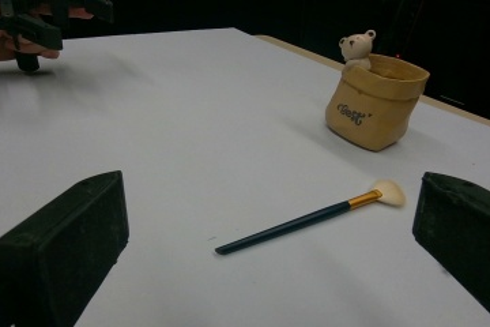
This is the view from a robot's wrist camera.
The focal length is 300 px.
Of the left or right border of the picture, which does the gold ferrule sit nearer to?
Right
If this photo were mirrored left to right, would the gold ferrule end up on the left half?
Yes
